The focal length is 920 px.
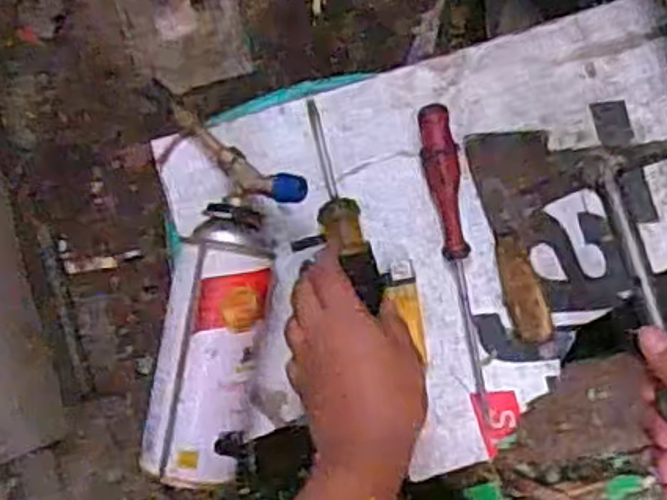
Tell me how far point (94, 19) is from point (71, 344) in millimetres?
390

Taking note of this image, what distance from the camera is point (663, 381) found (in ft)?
1.618

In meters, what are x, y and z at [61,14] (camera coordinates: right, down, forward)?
(-0.323, -0.280, 1.088)

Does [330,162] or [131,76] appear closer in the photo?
[330,162]

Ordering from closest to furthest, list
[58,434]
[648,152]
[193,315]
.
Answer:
[648,152]
[193,315]
[58,434]

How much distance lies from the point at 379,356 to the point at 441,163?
6.19 inches

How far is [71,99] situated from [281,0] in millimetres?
281

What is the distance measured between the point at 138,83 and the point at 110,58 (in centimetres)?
4.5

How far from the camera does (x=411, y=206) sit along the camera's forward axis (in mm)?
656

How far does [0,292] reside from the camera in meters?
0.877

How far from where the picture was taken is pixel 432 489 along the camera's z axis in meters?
1.139

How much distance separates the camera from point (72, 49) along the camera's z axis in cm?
109.5

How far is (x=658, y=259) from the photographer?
2.133ft

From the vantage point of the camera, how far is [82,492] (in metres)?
0.942

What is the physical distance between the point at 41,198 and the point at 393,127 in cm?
57.9

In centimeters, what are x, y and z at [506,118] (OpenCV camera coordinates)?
(12.2, -9.3, 65.7)

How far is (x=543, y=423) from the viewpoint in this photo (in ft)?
3.649

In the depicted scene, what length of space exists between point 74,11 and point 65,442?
20.10 inches

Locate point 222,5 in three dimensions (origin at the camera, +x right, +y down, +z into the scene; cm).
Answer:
(-13.4, -29.4, 110.5)

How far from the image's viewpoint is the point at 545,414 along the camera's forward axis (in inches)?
43.96

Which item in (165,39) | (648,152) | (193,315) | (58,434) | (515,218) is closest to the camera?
(648,152)

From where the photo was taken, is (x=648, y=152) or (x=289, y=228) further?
(x=289, y=228)

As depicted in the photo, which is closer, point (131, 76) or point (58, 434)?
point (58, 434)
